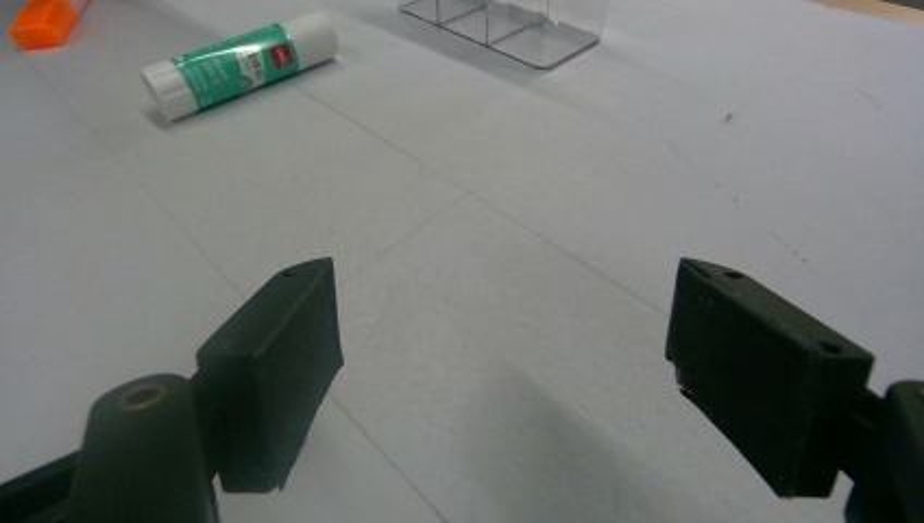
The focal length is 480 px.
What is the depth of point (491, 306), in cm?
16.0
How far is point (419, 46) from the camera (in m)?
0.281
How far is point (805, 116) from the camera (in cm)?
23.1
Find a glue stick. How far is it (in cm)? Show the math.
Location: (219, 70)
Edges: (153, 96), (334, 33)
Size in the image = √((334 - 153)² + (96 - 33)²) = 192 px
Actual size ≈ 9.6 cm
Depth = focal length · actual size / size in the image = 480 · 9.6 / 192 = 24.0 cm
